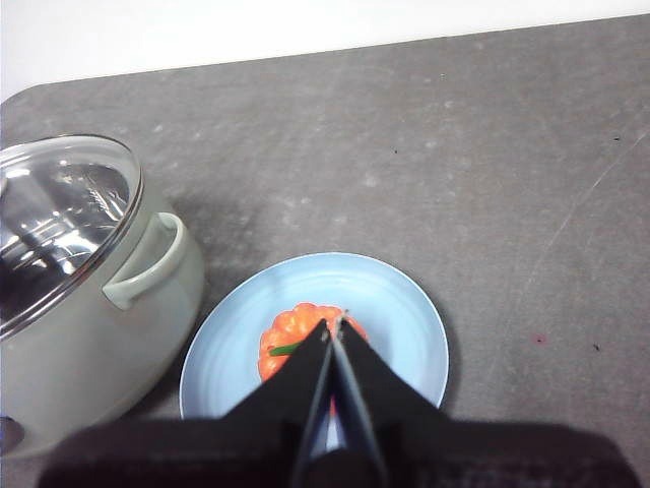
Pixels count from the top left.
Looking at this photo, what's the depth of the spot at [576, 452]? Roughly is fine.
5 centimetres
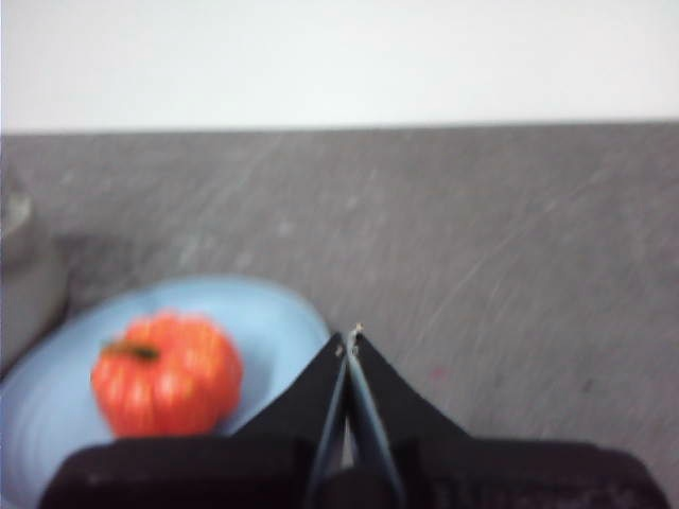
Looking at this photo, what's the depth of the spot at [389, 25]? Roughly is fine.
69 centimetres
